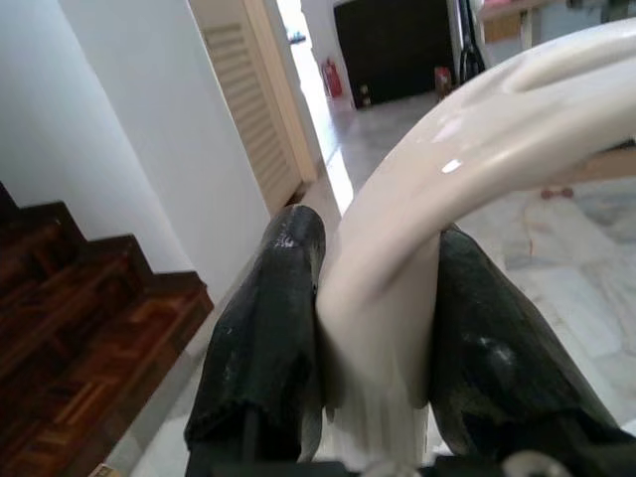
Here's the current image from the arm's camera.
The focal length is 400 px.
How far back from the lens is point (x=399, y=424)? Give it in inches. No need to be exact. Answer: 3
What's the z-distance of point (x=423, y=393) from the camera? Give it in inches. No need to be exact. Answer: 3
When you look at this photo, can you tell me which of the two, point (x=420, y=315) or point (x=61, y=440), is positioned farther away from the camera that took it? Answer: point (x=61, y=440)
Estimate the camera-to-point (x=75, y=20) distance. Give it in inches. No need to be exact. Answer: 38
